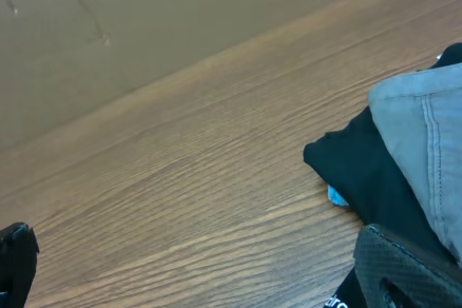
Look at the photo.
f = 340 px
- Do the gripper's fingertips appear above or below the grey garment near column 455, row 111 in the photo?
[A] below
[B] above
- [A]
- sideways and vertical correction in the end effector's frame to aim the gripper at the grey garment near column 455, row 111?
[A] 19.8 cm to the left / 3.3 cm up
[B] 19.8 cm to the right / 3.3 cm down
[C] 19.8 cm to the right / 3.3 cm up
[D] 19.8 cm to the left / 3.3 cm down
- [B]
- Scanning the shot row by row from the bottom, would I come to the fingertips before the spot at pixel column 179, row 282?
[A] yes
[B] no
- [B]
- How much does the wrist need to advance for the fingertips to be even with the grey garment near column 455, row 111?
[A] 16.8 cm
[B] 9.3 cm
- [A]
